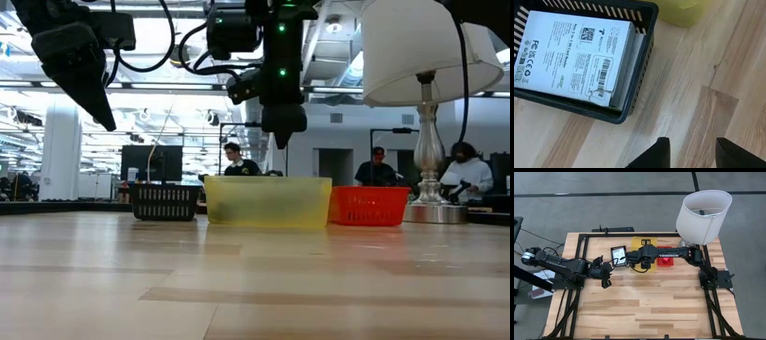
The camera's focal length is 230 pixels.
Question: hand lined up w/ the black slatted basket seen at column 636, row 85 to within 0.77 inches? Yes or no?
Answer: no

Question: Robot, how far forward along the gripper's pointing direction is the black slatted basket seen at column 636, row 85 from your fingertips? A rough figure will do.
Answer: 4 inches

